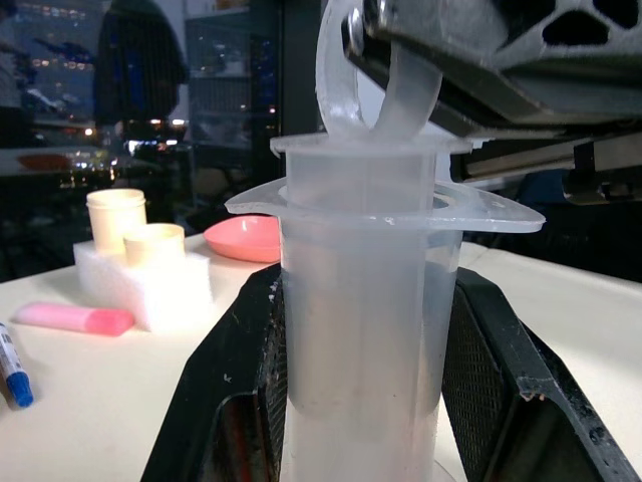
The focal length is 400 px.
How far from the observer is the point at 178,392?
0.06 m

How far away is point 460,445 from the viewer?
75 millimetres

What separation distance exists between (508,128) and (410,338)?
0.04m

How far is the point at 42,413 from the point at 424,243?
13.50 inches

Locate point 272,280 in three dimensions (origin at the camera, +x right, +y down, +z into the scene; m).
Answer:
(-0.011, 0.008, 0.085)

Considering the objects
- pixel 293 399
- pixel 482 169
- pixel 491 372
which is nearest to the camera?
pixel 491 372

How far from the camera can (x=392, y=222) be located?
0.07m

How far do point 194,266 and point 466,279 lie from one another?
39.6cm

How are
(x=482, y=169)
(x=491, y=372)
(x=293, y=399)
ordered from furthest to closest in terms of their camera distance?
(x=482, y=169) → (x=293, y=399) → (x=491, y=372)

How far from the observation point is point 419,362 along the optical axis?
7.7 centimetres

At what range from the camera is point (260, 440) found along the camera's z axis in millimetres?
63

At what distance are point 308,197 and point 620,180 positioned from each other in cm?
7.3

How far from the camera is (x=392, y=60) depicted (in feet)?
0.21

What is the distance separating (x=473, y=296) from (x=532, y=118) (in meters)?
0.03

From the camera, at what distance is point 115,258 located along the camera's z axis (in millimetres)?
428

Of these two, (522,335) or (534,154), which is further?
(534,154)

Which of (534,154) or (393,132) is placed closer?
(393,132)

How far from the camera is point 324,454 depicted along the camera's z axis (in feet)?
0.28

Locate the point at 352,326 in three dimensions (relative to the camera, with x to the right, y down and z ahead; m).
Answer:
(0.006, 0.016, 0.074)

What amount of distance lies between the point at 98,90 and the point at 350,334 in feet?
3.34

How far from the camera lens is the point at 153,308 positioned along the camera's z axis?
406 millimetres

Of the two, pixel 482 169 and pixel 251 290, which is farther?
pixel 482 169

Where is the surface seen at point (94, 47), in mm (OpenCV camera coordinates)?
(-500, -432, 853)
